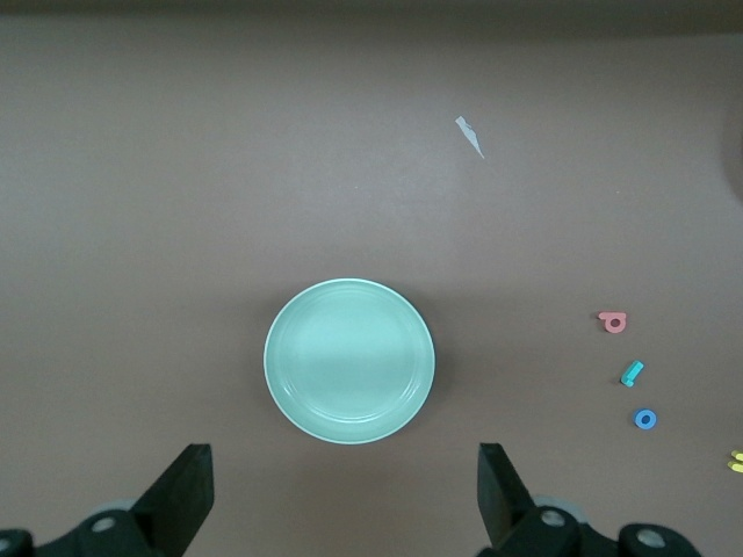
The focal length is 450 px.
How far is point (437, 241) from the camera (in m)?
0.528
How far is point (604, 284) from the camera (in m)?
0.530
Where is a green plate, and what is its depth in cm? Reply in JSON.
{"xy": [350, 360], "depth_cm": 54.4}
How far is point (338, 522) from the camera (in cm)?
57.4
